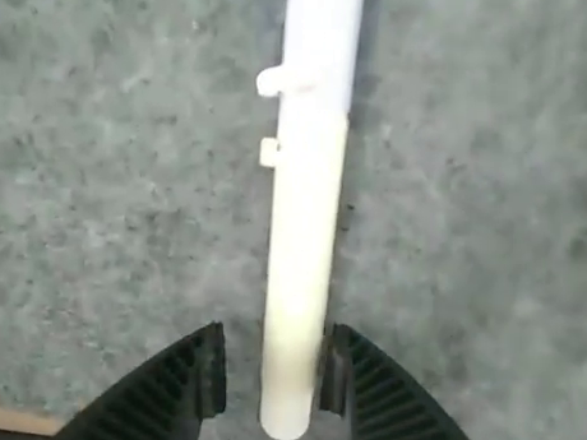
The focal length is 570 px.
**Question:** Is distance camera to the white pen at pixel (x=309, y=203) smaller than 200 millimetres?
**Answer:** Yes

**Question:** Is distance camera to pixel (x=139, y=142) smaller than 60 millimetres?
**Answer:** No

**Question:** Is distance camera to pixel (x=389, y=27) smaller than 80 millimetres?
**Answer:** No

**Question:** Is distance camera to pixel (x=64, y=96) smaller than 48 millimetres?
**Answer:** No

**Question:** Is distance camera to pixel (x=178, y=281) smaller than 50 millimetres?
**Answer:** No

